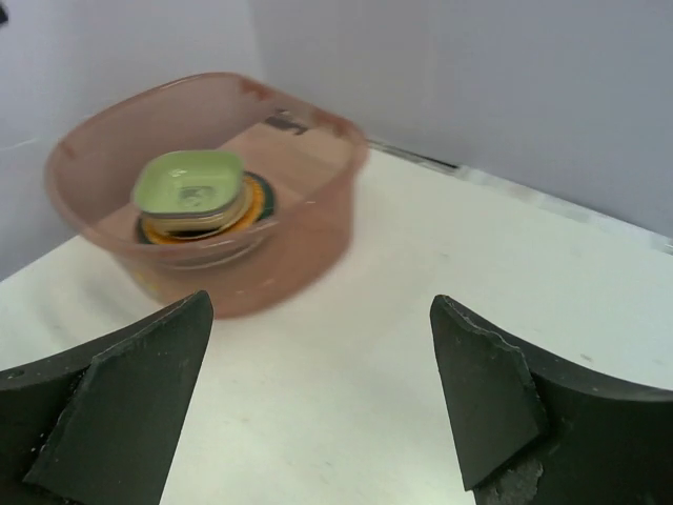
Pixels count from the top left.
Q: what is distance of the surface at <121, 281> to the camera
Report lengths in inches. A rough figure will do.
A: Maybe 23 in.
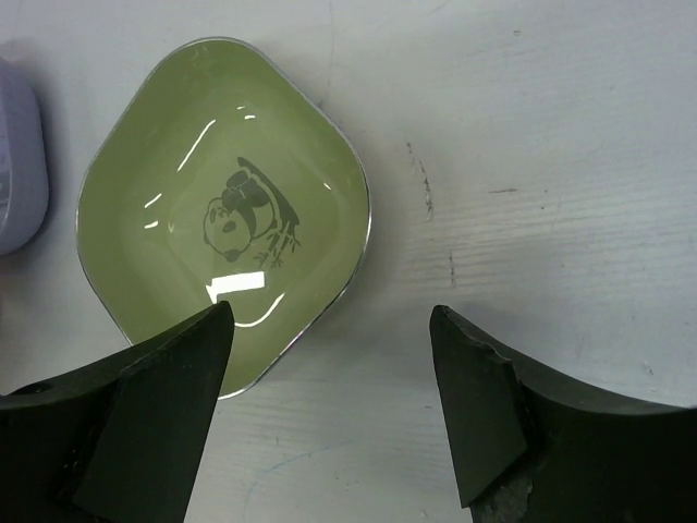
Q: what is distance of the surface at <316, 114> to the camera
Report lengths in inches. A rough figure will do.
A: Maybe 7 in.
